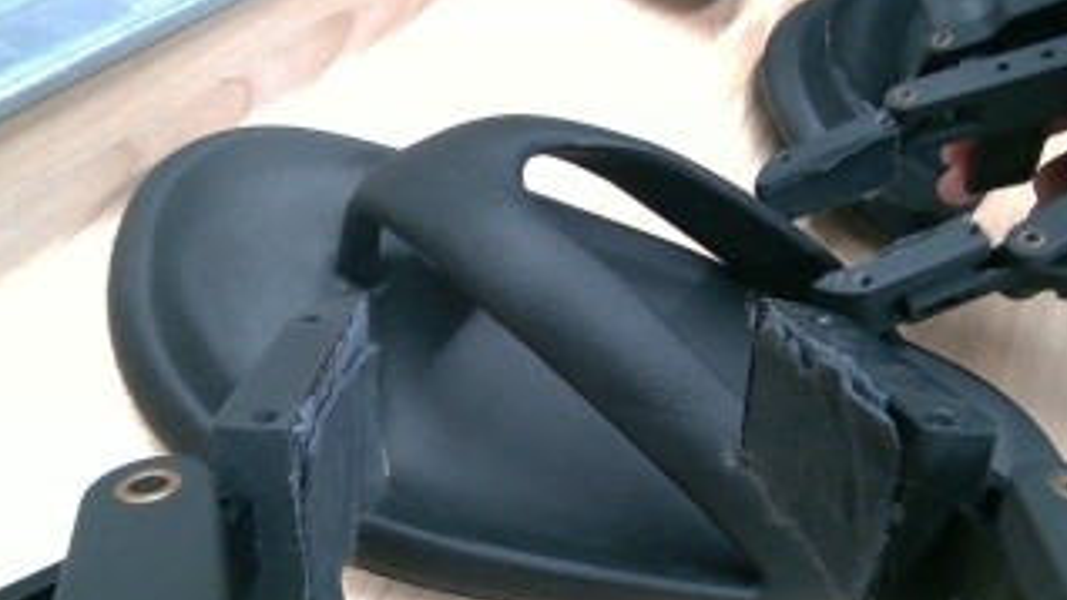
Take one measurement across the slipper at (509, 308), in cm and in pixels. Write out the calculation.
True span ≈ 11.4 cm
Edges: (469, 592), (537, 117)
Span in pixels = sqrt((537 - 469)^2 + (592 - 117)^2) = 480 px
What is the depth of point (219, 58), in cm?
22.5
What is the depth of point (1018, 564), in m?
0.062
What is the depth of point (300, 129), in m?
0.211
